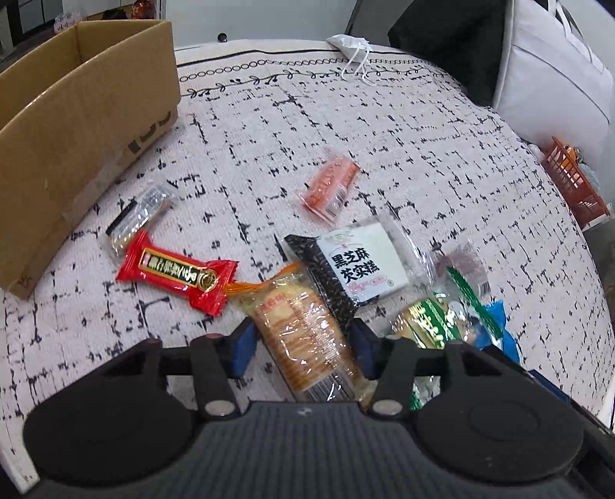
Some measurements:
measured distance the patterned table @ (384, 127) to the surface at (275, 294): 0.227 meters.
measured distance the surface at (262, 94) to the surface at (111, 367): 0.284 meters.
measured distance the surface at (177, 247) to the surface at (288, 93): 0.207 meters.
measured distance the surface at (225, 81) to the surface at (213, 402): 0.322 meters.
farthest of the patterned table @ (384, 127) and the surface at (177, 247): The patterned table @ (384, 127).
